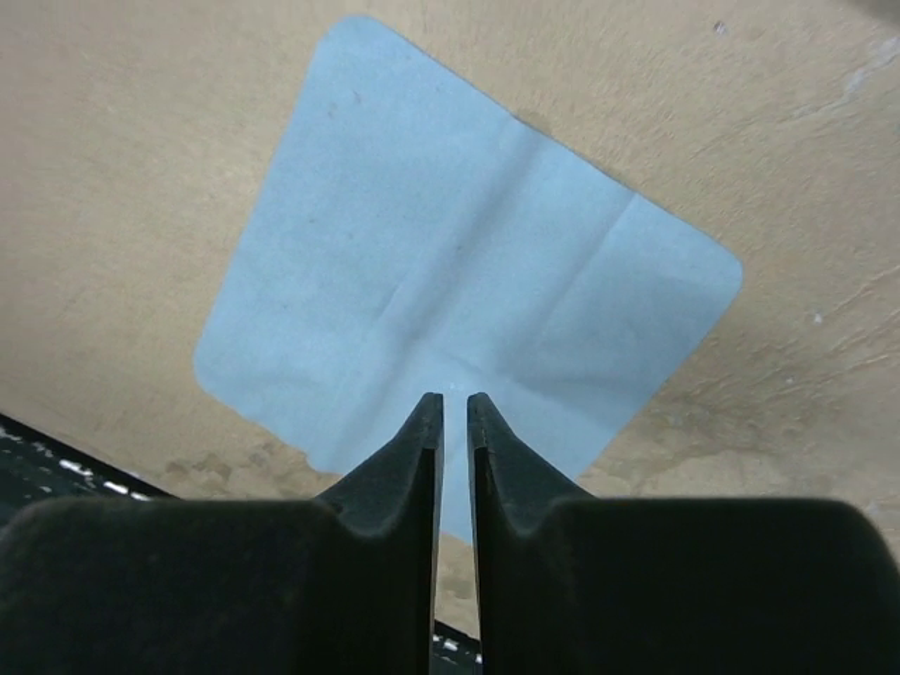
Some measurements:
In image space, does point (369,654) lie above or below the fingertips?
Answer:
Below
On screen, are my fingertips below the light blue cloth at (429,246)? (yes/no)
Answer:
Yes
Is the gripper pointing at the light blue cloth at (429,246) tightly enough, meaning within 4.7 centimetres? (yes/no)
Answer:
Yes
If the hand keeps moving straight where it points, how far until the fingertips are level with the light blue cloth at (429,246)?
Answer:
1.6 inches
